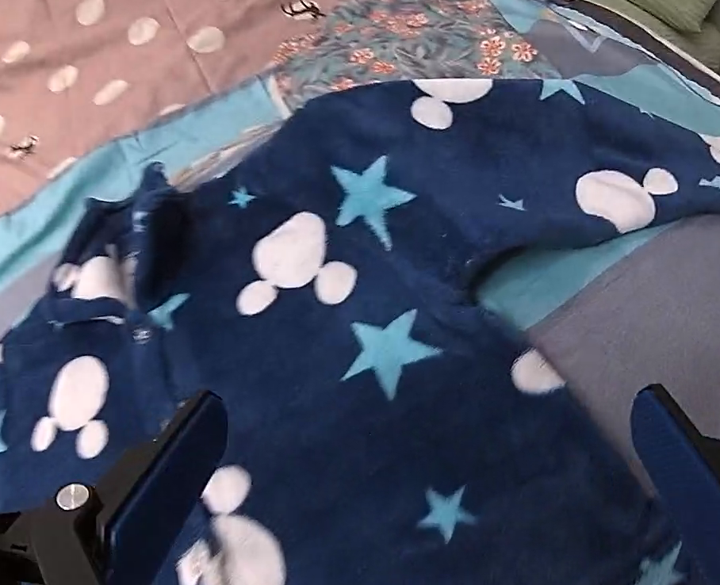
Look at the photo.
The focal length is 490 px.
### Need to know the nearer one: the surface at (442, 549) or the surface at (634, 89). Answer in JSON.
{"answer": "surface at (442, 549)"}

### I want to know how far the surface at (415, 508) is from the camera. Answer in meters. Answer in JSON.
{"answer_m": 0.191}

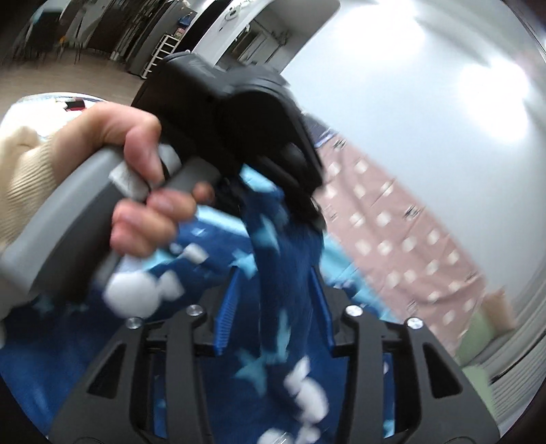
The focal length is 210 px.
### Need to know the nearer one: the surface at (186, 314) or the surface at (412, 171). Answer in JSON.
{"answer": "surface at (186, 314)"}

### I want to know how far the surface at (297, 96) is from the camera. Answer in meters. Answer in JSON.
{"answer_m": 1.437}

